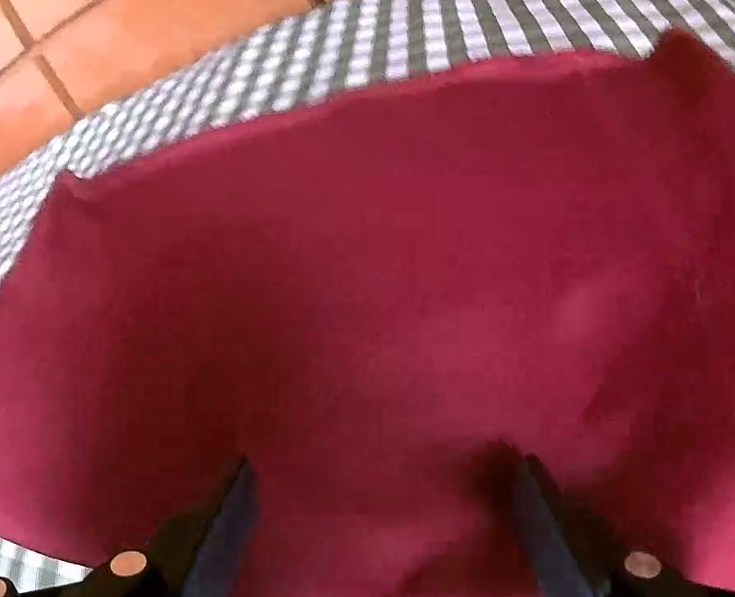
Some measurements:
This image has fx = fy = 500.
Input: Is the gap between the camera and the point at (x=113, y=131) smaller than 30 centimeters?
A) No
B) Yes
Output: A
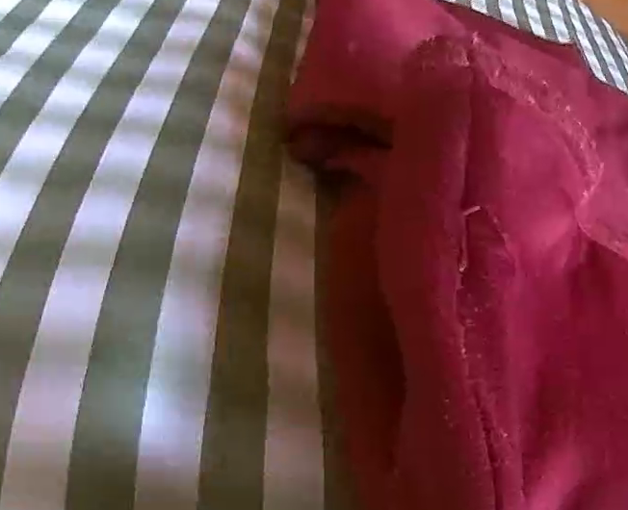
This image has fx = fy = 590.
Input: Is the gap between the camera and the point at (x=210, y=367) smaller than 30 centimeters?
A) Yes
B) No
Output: A
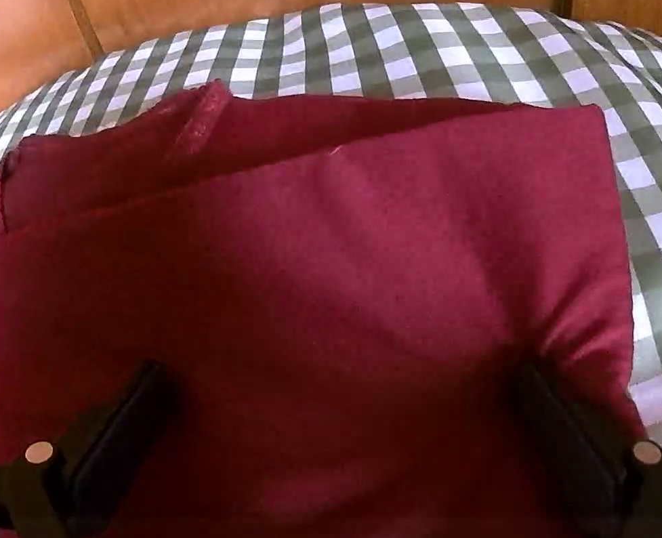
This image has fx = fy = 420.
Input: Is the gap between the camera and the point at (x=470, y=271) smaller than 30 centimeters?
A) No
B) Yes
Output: B
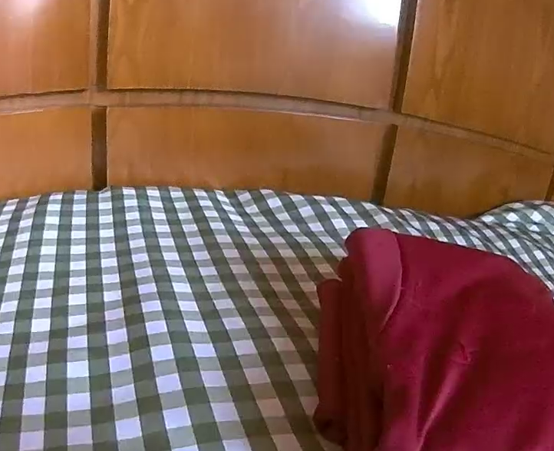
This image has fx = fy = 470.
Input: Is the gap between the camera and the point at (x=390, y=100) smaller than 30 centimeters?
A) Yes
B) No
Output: B
